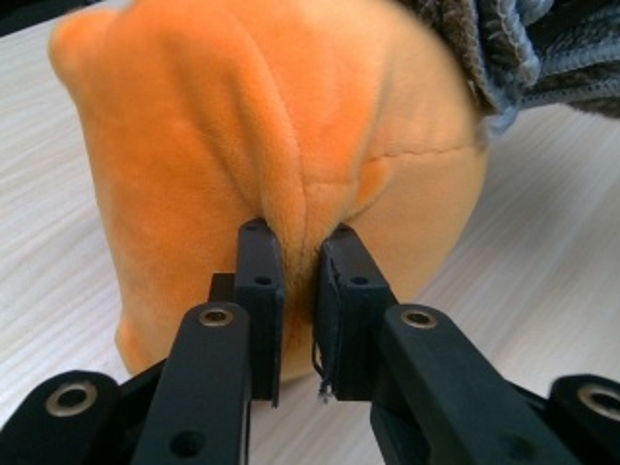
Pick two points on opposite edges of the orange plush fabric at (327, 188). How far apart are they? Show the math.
Actual size: about 10.4 cm
Edge pixels: (95, 188), (479, 188)
Apparent size = 479 - 95 = 384 px
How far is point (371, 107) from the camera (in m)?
0.107
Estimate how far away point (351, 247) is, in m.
0.089
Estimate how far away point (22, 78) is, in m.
0.306
